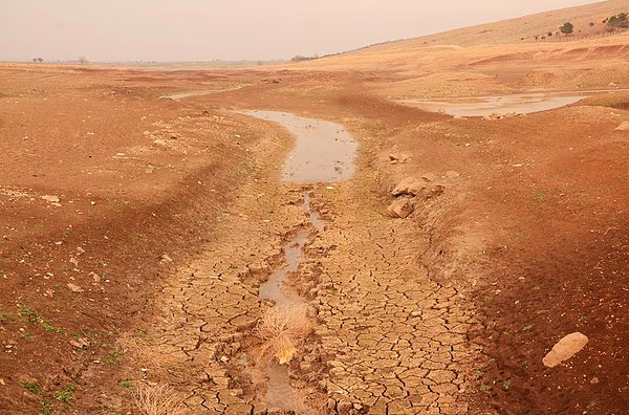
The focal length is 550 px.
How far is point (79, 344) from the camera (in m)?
9.059
